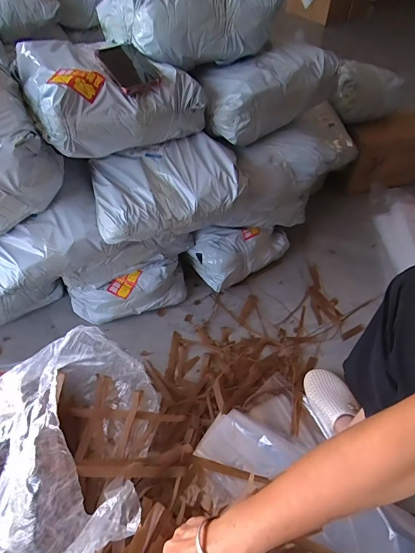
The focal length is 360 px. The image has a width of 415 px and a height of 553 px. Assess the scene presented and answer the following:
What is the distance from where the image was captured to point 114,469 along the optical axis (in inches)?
24.25

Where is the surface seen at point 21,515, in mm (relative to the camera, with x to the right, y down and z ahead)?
(-211, 272, 408)

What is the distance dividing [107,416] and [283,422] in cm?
35.5

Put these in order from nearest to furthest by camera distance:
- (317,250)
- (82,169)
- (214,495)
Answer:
1. (214,495)
2. (82,169)
3. (317,250)

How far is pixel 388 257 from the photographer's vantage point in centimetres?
102.9

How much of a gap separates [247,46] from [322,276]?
58.4 centimetres

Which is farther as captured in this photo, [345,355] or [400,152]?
[400,152]

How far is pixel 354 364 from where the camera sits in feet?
1.999

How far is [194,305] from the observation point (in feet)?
3.078

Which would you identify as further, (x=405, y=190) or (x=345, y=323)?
(x=405, y=190)

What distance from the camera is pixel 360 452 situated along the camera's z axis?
12.38 inches

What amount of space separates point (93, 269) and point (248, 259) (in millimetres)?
387

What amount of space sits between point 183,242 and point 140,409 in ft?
1.326

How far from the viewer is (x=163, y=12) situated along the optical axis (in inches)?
25.96

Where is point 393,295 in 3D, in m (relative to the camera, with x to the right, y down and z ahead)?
(0.242, 0.025, 0.468)

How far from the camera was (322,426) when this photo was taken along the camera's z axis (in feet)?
2.325

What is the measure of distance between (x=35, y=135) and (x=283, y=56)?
0.531 meters

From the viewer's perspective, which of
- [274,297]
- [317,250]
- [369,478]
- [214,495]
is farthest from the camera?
[317,250]

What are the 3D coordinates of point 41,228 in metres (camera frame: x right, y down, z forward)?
(-0.331, -0.096, 0.716)

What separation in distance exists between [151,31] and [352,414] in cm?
82.0

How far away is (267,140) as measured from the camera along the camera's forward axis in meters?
0.807

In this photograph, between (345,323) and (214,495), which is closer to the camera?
(214,495)

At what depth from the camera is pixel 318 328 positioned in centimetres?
89.3
